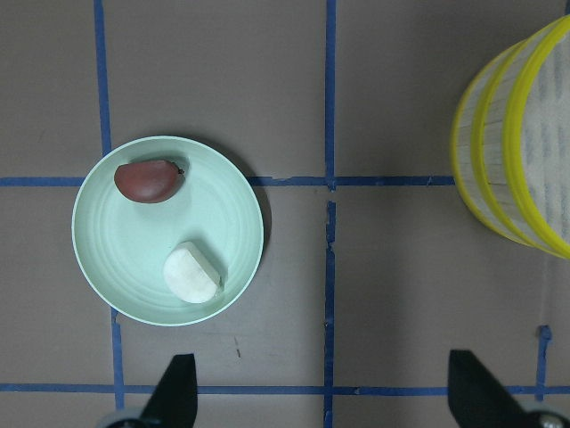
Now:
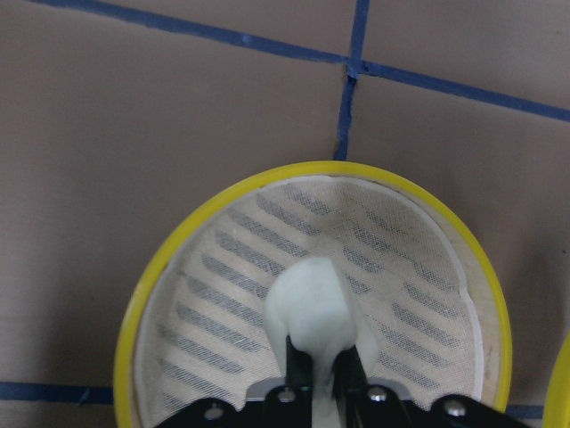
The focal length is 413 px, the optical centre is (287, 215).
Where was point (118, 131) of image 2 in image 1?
[428, 22]
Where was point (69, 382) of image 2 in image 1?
[418, 173]
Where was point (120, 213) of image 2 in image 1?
[435, 72]
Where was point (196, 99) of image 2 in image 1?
out of view
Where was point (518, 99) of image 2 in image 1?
out of view
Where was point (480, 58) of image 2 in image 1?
out of view
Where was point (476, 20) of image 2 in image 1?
out of view
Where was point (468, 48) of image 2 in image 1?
out of view
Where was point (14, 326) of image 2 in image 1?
[385, 145]
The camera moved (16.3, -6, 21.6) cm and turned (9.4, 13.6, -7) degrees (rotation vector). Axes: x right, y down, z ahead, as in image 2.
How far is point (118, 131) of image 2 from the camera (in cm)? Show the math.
Match in image 1: (428, 22)
Lens distortion: small
Corrected for the turn = (428, 22) rotated by (-9.4, -13.6, 7) degrees = (336, 118)
Shift in x = 336 − 118 = 218 px
Pixels from centre = 336 − 287 = 49 px
Depth = (focal length × move right − pixels from centre × move ahead) / shift = (413 × 16.3 − 49 × 21.6) / 218 = (6731.9 − 1058.4) / 218 = 5673.5 / 218 = 26.0 cm
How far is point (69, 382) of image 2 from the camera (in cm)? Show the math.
Match in image 1: (418, 173)
Lens distortion: small
Corrected for the turn = (418, 173) rotated by (-9.4, -13.6, 7) degrees = (316, 251)
Shift in x = 316 − 69 = 247 px
Pixels from centre = 316 − 287 = 29 px
Depth = (focal length × move right − pixels from centre × move ahead) / shift = (413 × 16.3 − 29 × 21.6) / 247 = (6731.9 − 626.4) / 247 = 6105.5 / 247 = 24.7 cm
